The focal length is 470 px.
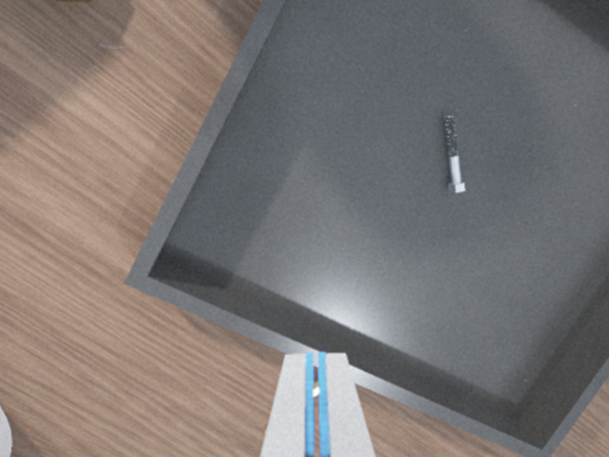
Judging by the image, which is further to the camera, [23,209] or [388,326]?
[388,326]

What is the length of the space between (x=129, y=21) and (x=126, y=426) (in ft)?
0.547

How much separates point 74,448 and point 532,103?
0.803 ft

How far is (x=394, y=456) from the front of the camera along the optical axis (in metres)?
0.231

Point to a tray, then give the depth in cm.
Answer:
(380, 219), 19.6 cm

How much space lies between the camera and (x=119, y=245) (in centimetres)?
18.9

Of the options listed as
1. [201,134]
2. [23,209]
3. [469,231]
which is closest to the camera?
[201,134]

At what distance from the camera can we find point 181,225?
18.7 centimetres

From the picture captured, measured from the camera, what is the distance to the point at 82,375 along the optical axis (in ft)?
0.659

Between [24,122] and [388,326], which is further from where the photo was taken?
[388,326]

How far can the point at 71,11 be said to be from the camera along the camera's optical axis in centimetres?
16.6

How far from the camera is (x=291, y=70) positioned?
177 mm

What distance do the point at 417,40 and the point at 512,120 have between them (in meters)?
0.051

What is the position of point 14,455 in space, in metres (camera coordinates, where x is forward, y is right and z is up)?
(0.206, -0.126, -0.099)

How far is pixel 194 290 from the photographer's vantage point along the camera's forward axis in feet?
0.587

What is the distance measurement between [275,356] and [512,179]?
0.128m

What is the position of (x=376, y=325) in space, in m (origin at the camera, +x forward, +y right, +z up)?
(0.208, 0.032, -0.043)

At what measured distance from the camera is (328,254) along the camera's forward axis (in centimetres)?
19.7

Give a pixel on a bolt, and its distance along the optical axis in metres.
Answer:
(453, 157), 0.188 metres
